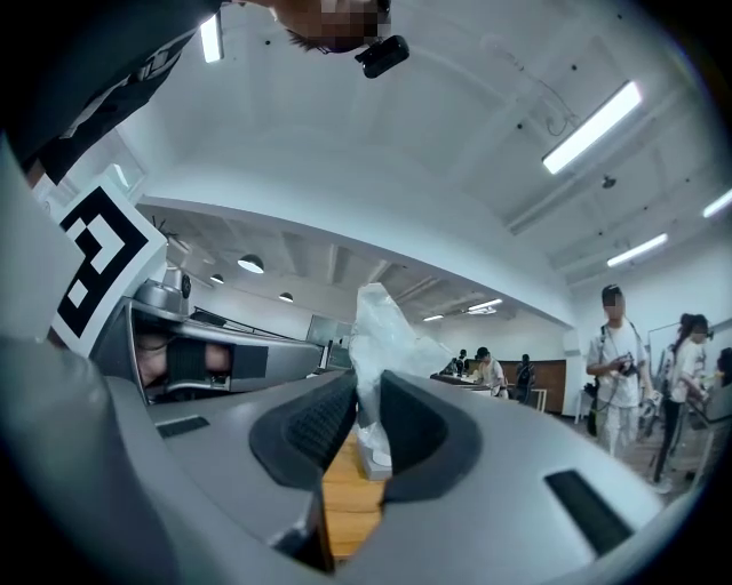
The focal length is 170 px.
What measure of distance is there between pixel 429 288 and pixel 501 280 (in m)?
3.21

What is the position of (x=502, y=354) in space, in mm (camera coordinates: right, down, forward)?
(3976, 1928, 4007)

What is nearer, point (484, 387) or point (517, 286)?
point (484, 387)

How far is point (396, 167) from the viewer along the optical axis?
2029 millimetres

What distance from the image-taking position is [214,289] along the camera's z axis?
5469mm

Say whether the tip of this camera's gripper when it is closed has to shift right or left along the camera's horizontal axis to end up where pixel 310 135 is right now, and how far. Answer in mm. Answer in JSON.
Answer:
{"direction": "left", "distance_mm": 754}

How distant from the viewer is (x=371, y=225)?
1.65m

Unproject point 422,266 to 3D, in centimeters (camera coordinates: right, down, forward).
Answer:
(61.4, -22.5, 176.4)

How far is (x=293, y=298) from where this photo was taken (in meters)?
6.17

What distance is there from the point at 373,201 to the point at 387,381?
6.361ft

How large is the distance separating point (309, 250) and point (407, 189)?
352.3 centimetres

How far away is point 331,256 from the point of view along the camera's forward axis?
4864 mm

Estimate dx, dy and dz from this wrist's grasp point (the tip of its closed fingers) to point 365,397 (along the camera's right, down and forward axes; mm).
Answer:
(8, 18, -5)

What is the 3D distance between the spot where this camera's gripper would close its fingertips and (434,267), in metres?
1.79

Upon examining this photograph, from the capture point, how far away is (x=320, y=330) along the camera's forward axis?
6387 mm

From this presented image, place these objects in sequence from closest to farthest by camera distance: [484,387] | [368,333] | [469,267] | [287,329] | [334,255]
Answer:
[368,333]
[484,387]
[469,267]
[334,255]
[287,329]

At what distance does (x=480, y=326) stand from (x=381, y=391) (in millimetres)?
6103

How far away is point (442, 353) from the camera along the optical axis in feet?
0.39

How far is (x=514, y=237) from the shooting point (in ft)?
7.59

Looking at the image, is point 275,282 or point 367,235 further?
point 275,282

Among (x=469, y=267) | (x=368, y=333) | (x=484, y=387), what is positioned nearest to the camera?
(x=368, y=333)

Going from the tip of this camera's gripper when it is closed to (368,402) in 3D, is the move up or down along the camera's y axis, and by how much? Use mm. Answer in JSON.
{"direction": "down", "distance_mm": 22}

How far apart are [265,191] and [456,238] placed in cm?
223.2

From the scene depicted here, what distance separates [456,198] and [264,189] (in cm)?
248.0

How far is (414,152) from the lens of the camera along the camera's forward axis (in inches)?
76.84

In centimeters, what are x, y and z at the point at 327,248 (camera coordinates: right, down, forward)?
(-99.4, -106.9, 453.8)

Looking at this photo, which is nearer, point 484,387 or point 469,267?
point 484,387
